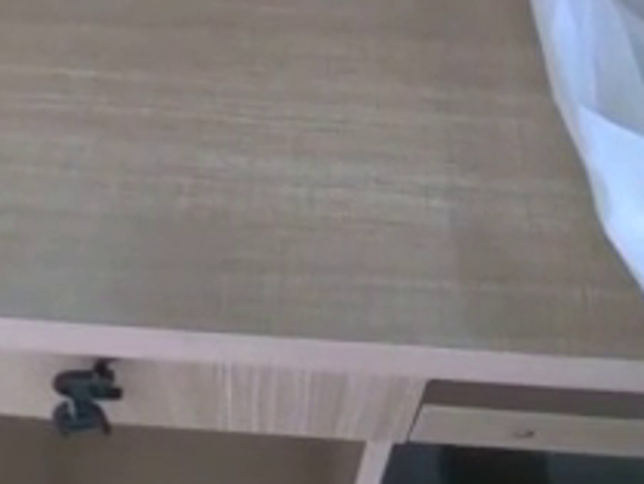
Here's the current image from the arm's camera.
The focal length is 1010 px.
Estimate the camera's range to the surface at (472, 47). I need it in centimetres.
Approximately 49.0 centimetres
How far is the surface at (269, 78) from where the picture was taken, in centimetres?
Approximately 46.8 centimetres
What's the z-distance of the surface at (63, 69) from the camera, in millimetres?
Approximately 461 millimetres
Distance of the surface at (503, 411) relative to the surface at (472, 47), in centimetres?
Approximately 17.5 centimetres
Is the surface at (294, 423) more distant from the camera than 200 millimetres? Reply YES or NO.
YES
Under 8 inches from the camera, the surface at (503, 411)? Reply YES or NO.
NO
